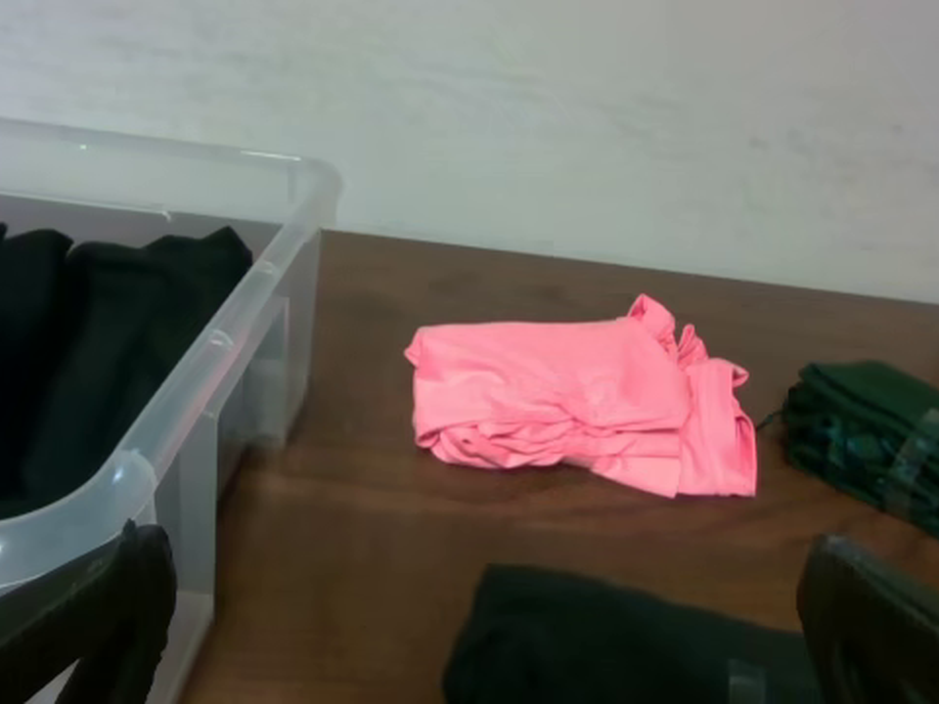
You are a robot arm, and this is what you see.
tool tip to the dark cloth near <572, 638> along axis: 10.7 centimetres
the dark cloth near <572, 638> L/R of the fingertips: right
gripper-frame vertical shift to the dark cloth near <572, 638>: down 13.5 centimetres
